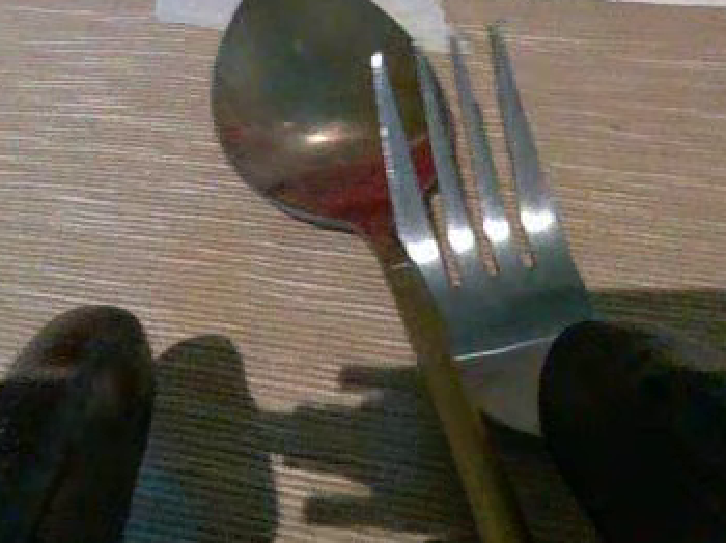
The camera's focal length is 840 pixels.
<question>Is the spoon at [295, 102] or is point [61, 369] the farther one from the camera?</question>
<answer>The spoon at [295, 102] is further.</answer>
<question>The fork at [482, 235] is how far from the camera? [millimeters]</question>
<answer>The fork at [482, 235] sits about 131 millimeters away.</answer>
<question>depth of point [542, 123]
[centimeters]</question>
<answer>Approximately 14.8 centimeters.</answer>
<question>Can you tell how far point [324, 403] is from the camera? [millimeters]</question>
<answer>I'd say 117 millimeters.</answer>
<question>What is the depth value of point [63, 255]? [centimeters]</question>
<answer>Its depth is about 13.5 centimeters.</answer>
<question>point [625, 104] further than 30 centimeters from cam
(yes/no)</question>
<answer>no</answer>
